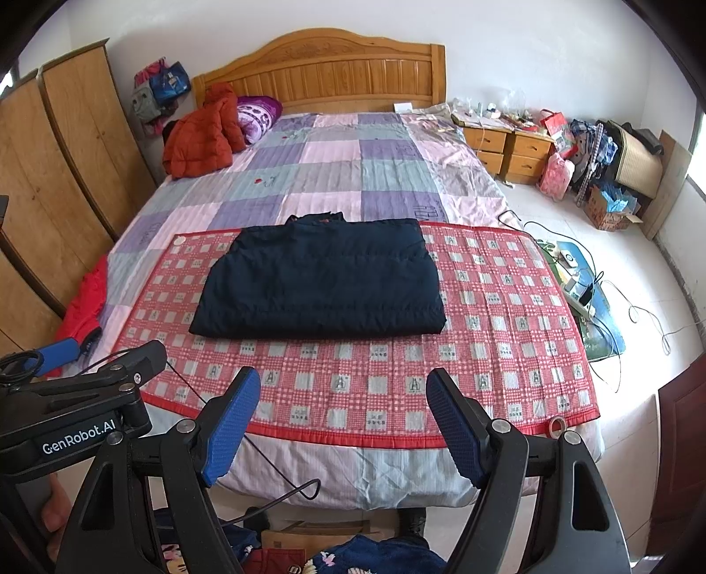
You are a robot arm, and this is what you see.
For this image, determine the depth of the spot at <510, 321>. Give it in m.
The spot at <510, 321> sits about 0.644 meters away.
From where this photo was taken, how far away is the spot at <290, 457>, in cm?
48.3 centimeters.
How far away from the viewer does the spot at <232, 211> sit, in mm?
1084 millimeters.
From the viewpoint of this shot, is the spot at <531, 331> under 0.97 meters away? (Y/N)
Y
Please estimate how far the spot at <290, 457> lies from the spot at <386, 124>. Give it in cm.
Around 196.1 centimeters, point to point.
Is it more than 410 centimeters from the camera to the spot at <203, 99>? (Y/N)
N
